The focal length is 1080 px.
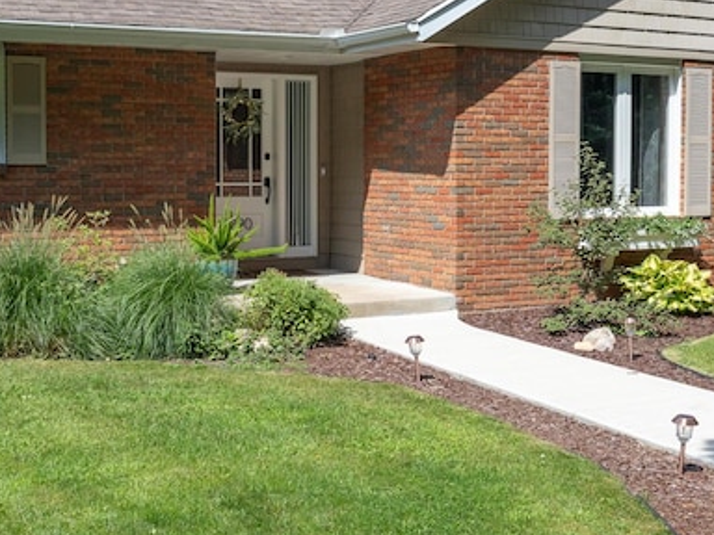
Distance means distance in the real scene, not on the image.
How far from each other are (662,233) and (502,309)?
1.90m

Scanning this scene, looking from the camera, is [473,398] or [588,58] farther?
[588,58]

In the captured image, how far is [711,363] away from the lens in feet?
29.6

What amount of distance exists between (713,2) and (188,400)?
26.7 feet

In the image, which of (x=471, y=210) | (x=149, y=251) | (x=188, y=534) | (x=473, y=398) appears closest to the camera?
(x=188, y=534)

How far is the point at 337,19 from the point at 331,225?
9.04ft

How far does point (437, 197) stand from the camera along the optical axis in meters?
11.1

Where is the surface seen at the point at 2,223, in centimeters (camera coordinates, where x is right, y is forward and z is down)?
(-344, 1035, -42)

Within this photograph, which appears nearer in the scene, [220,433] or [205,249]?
[220,433]

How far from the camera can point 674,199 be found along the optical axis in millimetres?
12129

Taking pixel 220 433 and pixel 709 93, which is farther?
pixel 709 93

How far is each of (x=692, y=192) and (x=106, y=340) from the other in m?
6.81

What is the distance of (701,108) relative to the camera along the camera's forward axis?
12110mm

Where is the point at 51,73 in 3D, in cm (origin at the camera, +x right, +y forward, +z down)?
(-303, 1052, -192)

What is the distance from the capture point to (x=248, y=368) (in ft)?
27.4

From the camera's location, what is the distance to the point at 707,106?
1215cm

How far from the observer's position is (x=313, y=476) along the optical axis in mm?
5588

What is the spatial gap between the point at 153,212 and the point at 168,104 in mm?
1130

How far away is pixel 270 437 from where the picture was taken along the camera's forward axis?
6.27 m

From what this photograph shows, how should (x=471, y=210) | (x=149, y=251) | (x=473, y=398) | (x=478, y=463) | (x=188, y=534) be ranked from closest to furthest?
(x=188, y=534) → (x=478, y=463) → (x=473, y=398) → (x=149, y=251) → (x=471, y=210)

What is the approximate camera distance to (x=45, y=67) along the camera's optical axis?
34.3 ft

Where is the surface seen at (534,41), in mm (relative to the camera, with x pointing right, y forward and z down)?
(1810, 11023, -2305)

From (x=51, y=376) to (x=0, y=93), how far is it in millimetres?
3842
